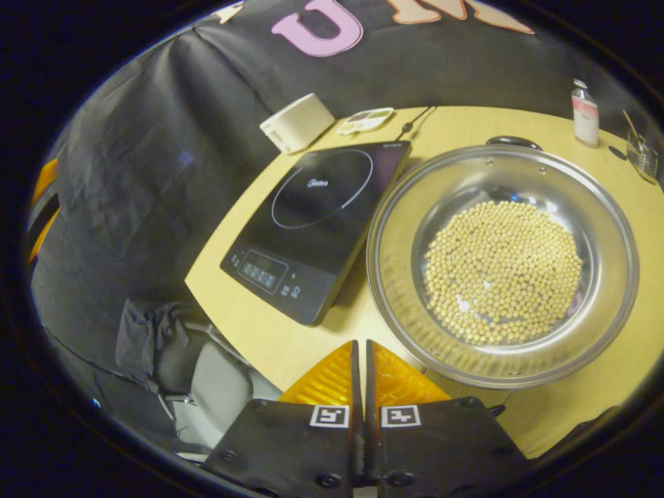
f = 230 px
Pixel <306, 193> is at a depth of 0.349 m.
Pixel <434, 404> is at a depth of 0.056 m.
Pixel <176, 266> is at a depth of 0.858 m.
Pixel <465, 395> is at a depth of 0.143 m.
